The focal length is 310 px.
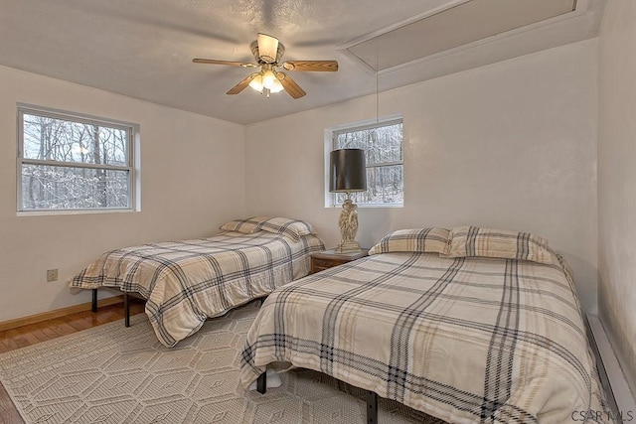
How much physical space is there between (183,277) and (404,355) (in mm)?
1737

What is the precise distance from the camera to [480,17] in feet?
6.63

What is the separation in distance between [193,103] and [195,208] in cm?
129

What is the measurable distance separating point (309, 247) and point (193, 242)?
4.23 feet

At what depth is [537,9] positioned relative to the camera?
6.40ft

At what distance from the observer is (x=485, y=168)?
273 cm

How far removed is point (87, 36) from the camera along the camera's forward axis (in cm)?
215

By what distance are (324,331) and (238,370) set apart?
34.8 inches

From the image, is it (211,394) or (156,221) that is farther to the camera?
(156,221)

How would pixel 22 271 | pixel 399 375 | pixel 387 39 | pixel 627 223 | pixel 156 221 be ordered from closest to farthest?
pixel 399 375, pixel 627 223, pixel 387 39, pixel 22 271, pixel 156 221

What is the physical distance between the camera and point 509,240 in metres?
2.18

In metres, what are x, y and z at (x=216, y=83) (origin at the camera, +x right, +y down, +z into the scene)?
(-1.00, -1.25, 2.99)

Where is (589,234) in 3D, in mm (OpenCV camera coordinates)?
(2078, 175, 2336)

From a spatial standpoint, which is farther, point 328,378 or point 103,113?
point 103,113

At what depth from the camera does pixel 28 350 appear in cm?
222

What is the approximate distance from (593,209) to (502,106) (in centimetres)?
107

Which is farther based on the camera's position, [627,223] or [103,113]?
[103,113]

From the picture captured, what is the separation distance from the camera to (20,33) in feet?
6.91

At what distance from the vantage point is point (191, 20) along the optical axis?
1.97 metres

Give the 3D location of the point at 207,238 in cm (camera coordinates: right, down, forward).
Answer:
(-133, 32, 366)

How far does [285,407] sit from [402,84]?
2979 millimetres

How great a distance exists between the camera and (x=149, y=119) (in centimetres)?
349

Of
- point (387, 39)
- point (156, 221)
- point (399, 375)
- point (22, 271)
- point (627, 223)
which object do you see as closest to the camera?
point (399, 375)
